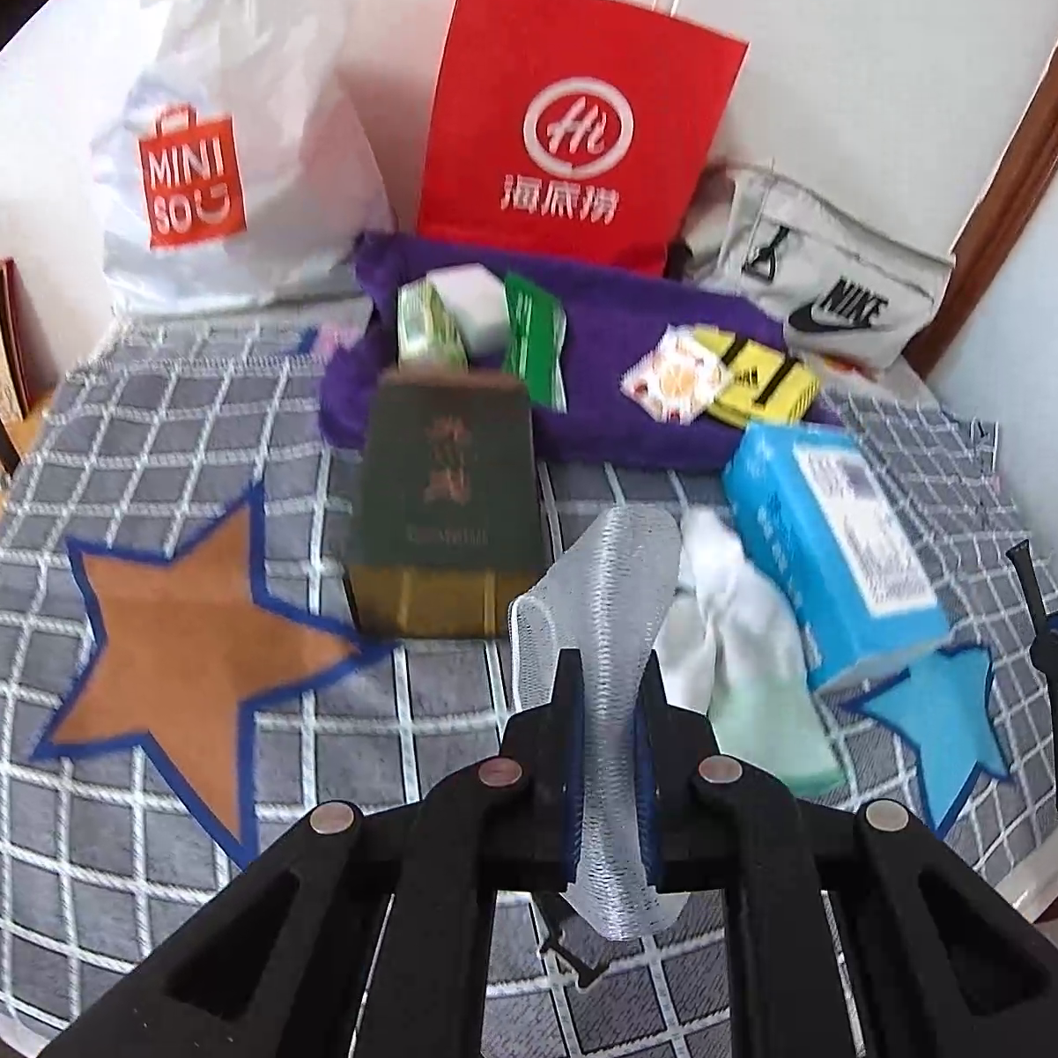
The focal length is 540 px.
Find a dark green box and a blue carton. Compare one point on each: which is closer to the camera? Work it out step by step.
Dark green box: pixel (446, 506), depth ≈ 20.8 cm
Blue carton: pixel (824, 533), depth ≈ 27.2 cm
Depths: 20.8 < 27.2
Closer: dark green box
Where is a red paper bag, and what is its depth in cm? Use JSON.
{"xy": [577, 120], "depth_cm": 32.9}
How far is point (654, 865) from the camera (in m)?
0.067
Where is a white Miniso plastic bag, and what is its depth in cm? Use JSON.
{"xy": [226, 136], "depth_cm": 20.0}
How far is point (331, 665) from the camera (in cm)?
21.4
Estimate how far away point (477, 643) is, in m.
0.242
